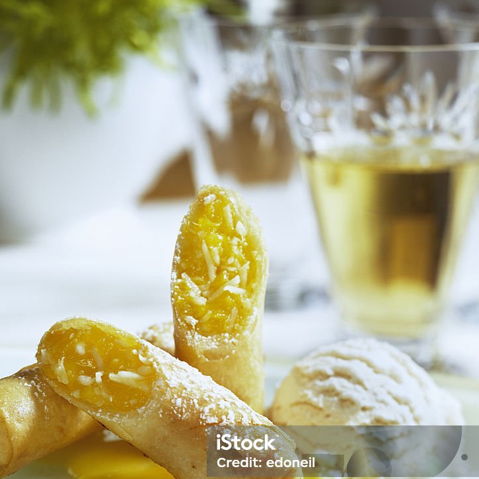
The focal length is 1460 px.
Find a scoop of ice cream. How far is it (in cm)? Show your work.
Pixel: (361, 390)
Opposite edges: (280, 386), (458, 403)
Apparent size = √((458 − 280)² + (403 − 386)²) = 179 px
Actual size ≈ 6.3 cm
Depth = focal length × actual size ÷ apparent size = 1460 × 6.3 ÷ 179 = 51.4 cm
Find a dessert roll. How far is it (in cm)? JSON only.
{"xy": [159, 410], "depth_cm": 45.1}
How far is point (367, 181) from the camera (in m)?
0.65
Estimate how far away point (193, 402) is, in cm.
45.2
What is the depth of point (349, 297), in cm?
68.4
